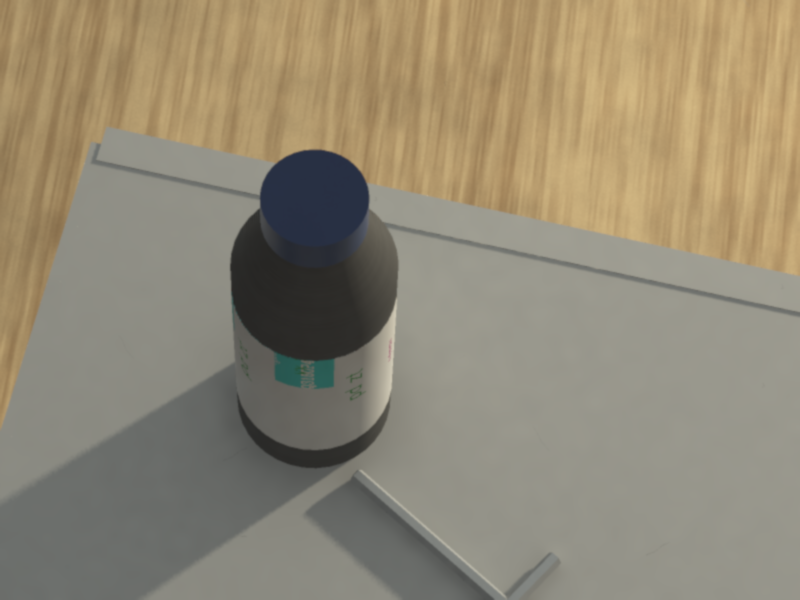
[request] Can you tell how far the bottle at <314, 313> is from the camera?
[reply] 82.1 cm.
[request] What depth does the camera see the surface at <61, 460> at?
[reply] 91.2 cm.
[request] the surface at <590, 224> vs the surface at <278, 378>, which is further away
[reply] The surface at <590, 224>.
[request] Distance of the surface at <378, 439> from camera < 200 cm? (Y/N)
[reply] Y.
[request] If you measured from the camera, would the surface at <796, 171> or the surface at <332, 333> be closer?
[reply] The surface at <332, 333>.
